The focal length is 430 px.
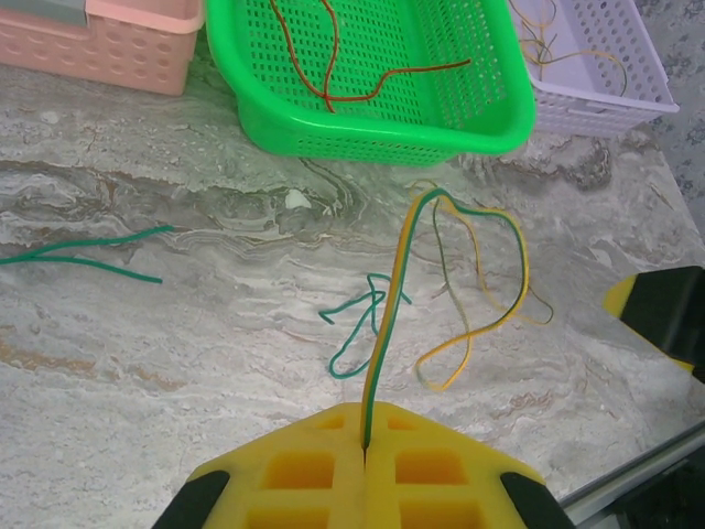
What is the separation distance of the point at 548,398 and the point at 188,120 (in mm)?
393

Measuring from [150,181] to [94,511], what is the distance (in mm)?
210

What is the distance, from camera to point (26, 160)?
280 mm

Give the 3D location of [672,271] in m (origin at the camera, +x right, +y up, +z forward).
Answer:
(0.209, -0.004, 0.284)

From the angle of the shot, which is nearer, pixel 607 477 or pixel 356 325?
pixel 356 325

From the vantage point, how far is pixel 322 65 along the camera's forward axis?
40.2 centimetres

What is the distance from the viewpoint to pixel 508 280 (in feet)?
1.39

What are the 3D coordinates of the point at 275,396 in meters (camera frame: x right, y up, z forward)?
(-0.057, -0.091, 0.299)

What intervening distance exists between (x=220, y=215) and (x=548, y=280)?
0.33 meters

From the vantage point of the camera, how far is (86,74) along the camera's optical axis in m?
0.30

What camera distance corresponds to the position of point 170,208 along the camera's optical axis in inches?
12.18

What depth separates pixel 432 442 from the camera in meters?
0.07

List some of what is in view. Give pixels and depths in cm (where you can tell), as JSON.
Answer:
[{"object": "red-orange cable", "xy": [384, 77]}, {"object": "loose teal cable", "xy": [355, 332]}, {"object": "marble table", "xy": [166, 365], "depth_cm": 27.7}, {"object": "green basket", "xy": [485, 132]}]

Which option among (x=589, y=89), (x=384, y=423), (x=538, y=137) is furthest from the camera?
(x=589, y=89)

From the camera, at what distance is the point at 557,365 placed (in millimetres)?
415

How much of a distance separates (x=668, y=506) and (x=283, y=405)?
1.265ft

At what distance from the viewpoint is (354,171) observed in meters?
0.39

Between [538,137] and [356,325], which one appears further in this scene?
[538,137]
